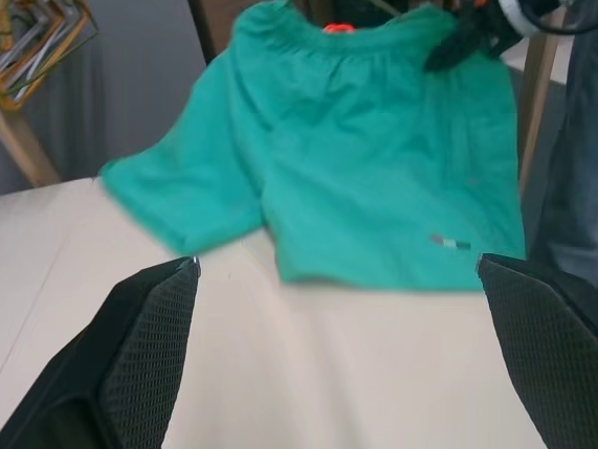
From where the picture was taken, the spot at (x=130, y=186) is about 50.4 centimeters away.
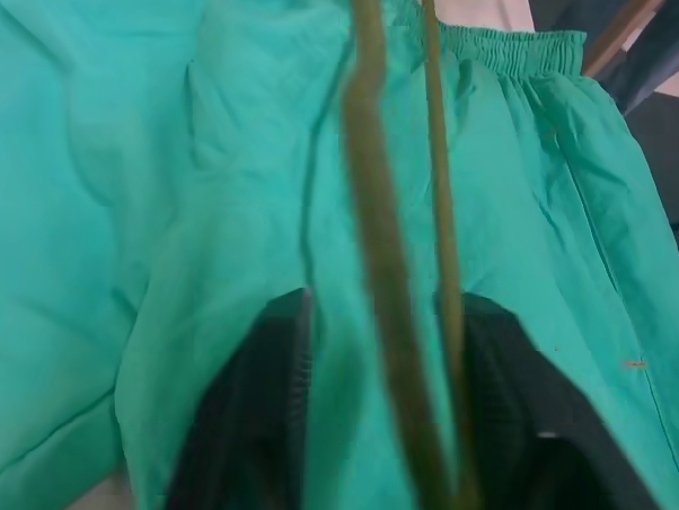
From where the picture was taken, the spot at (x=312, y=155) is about 17.7 centimeters away.
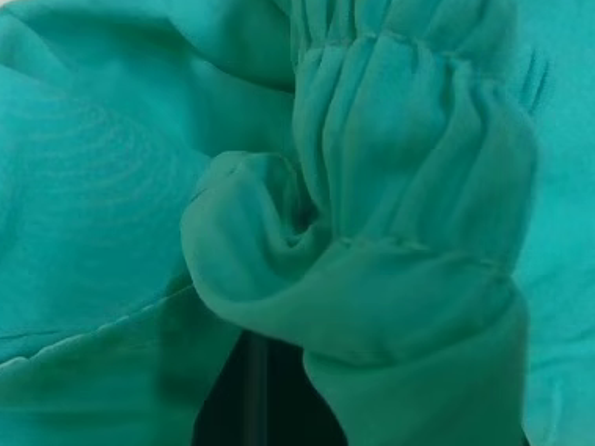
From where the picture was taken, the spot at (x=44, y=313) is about 10.0 centimeters away.
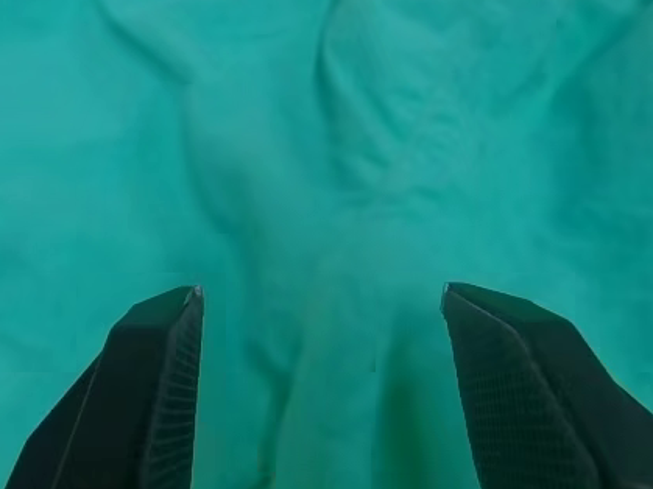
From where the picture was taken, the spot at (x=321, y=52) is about 18.5 centimeters away.
